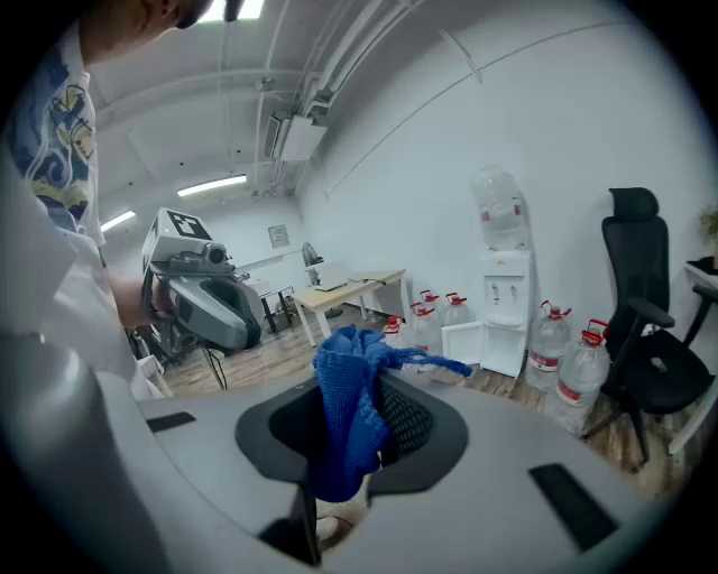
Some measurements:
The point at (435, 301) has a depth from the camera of 1.5 m.
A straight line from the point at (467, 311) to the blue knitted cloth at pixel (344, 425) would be 1.5 m long.
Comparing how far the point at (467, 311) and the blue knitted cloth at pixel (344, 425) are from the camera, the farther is the point at (467, 311).
